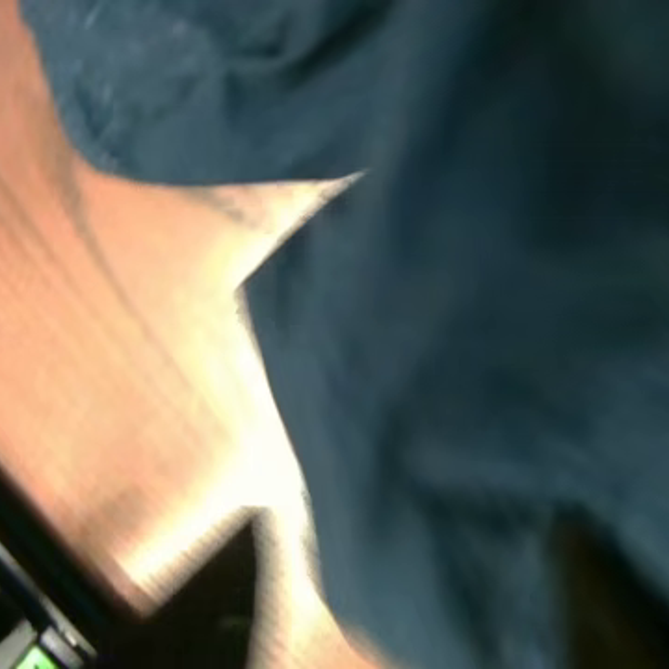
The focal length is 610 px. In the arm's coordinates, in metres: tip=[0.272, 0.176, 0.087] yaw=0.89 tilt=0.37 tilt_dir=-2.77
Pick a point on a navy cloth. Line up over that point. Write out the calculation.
Navy cloth: pixel (630, 313)
Going straight down, the gripper lands at: (508, 375)
Gap right in the image ≈ 0.034 m
Gap up in the image ≈ 0.022 m
Image right, in the arm's axes = (cos(yaw), sin(yaw)) = (cos(0.89), sin(0.89)) = (0.629, 0.777)
Image up, in the arm's axes = (-sin(yaw), cos(yaw)) = (-0.777, 0.629)
Move = gap right × image right + gap up × image up = 0.034 × (0.629, 0.777) + 0.022 × (-0.777, 0.629) = (0.004, 0.040) m
Goal = tip + move = (0.272, 0.176) + (0.004, 0.040) = (0.276, 0.216) m
Distance to move = √(0.004² + 0.040²) = 0.040 m
Lined up before moving (within 0.02 m)? 0.040 ≥ 0.02, so no
